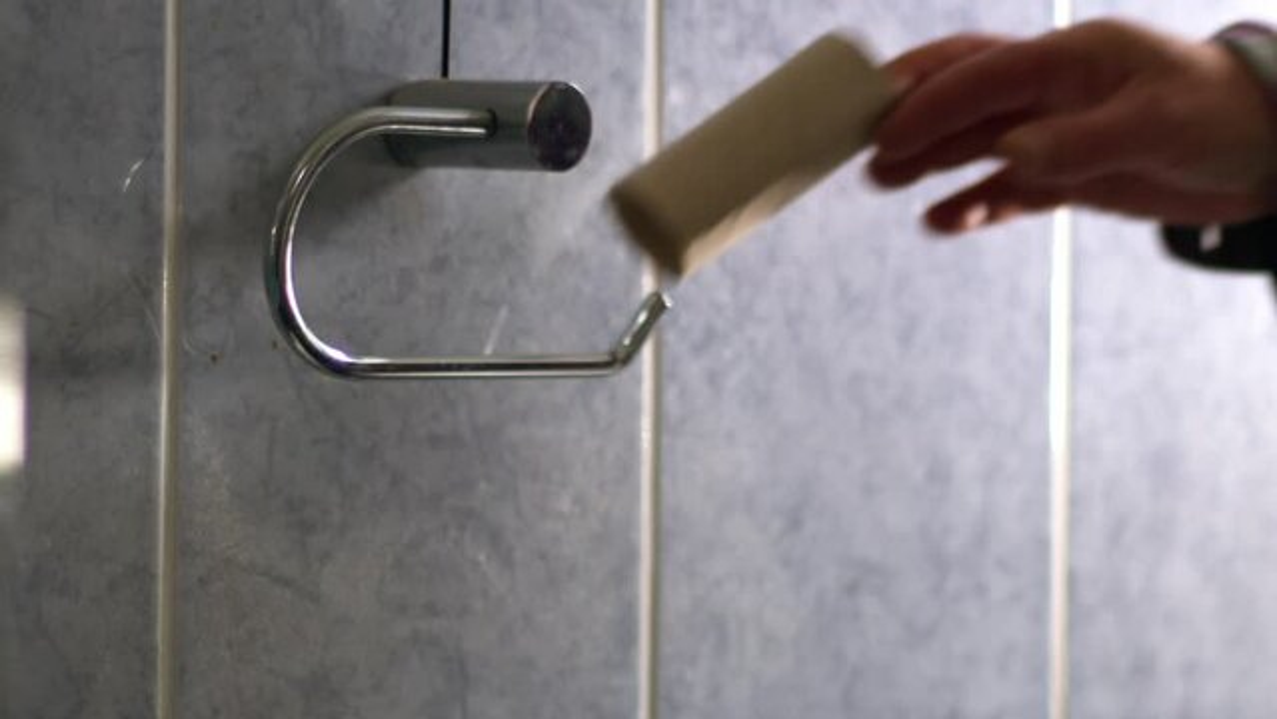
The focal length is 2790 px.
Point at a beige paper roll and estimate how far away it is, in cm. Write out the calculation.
Pixel: (754, 154)
Edges: (634, 240), (874, 66)
Size in pixels = sqrt((874 - 634)^2 + (240 - 66)^2) = 296 px
Real size: about 9.7 cm
Depth = focal length * real size / size in pixels = 2790 * 9.7 / 296 = 91.4 cm
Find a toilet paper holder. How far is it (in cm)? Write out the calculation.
Pixel: (450, 144)
Edges: (314, 364), (562, 84)
Size in pixels = sqrt((562 - 314)^2 + (364 - 84)^2) = 374 px
Real size: about 13.5 cm
Depth = focal length * real size / size in pixels = 2790 * 13.5 / 374 = 100.7 cm
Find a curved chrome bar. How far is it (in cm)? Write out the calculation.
Pixel: (414, 364)
Edges: (290, 184), (614, 372)
Size in pixels = sqrt((614 - 290)^2 + (372 - 184)^2) = 375 px
Real size: about 13.0 cm
Depth = focal length * real size / size in pixels = 2790 * 13.0 / 375 = 96.7 cm
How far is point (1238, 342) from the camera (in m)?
1.264
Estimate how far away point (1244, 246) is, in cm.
100.6
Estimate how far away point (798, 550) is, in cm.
114.9
